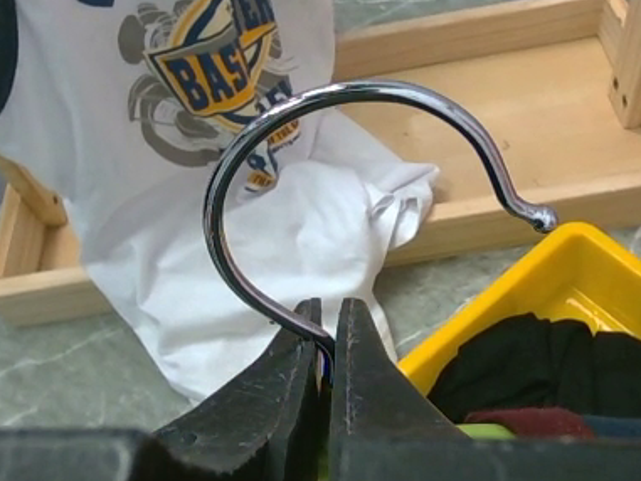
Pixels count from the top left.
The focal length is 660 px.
From the viewpoint of this photo, the spot at pixel (281, 180) is 19.7 inches away.
The Euclidean distance from the spot at pixel (424, 402) to the spot at pixel (224, 433) measures 1.1 inches.
Between the spot at pixel (406, 401) and the spot at pixel (115, 382), the one that lies farther from the camera is the spot at pixel (115, 382).
The spot at pixel (224, 433) has a depth from the camera of 3.0 inches.
The distance between the camera and the spot at pixel (532, 315) comes out to 17.9 inches.
Depth-wise, of the spot at pixel (424, 402) and the spot at pixel (130, 39), the nearer is the spot at pixel (424, 402).
